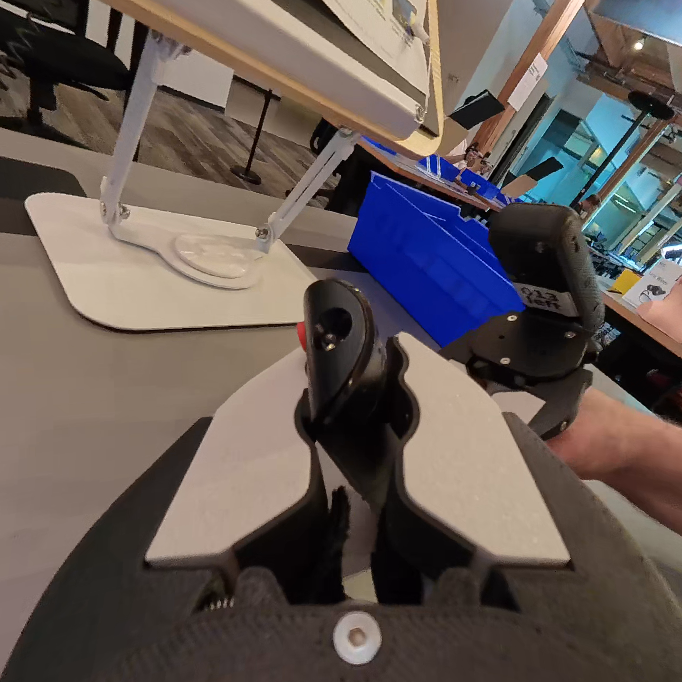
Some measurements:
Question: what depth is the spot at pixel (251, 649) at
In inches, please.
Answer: Approx. 1.8 inches.

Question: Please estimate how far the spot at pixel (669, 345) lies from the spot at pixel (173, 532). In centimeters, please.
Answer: Approx. 183.2 centimeters.

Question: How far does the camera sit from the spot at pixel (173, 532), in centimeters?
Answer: Approx. 6.4 centimeters.

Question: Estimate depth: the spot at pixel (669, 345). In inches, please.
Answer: Approx. 54.7 inches.

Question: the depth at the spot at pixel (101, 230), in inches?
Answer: Approx. 12.3 inches.

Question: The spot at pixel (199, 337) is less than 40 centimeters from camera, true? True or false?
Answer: True.

